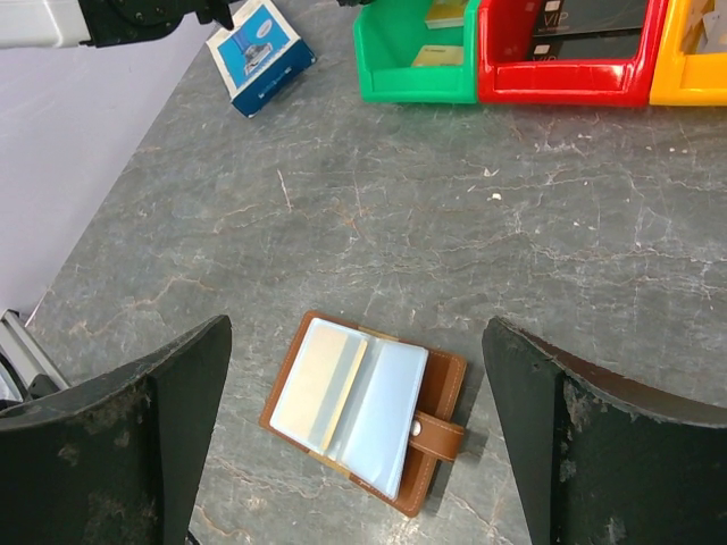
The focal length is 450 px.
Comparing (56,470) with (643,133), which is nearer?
(56,470)

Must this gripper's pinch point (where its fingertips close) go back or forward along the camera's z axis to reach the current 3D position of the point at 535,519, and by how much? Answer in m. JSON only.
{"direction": "back", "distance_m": 0.042}

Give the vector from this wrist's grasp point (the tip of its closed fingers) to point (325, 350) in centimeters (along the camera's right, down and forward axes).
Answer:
(-2.7, 4.3, 20.6)

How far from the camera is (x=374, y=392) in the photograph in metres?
0.319

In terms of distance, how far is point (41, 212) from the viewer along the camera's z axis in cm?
68.8

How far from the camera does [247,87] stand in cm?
54.0

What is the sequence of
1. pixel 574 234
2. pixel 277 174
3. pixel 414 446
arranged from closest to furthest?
pixel 414 446
pixel 574 234
pixel 277 174

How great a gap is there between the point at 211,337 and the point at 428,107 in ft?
1.170

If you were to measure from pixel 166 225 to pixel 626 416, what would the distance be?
1.912ft

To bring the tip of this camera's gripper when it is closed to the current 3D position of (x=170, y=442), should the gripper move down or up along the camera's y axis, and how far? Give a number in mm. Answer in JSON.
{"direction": "down", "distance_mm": 21}

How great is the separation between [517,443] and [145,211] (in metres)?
0.608

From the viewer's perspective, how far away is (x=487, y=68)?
342mm

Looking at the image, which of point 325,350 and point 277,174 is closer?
point 325,350

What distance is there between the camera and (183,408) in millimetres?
109

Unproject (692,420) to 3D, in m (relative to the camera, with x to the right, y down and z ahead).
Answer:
(0.047, 0.021, 0.063)

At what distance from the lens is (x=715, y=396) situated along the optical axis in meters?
0.235

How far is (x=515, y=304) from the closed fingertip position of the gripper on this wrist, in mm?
191

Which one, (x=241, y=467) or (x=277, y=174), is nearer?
(x=241, y=467)

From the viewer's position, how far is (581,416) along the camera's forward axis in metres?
0.085

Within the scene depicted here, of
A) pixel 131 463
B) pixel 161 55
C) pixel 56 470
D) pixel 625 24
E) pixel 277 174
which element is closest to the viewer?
pixel 56 470

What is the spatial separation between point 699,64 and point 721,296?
139mm

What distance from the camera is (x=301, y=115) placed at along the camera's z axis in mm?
517

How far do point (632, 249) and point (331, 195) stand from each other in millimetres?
264

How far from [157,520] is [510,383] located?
0.093 m

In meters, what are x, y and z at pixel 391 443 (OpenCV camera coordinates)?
(0.019, 0.108, 0.284)

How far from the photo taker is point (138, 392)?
3.44 inches

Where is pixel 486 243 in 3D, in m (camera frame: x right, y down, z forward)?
(0.094, -0.023, 0.336)
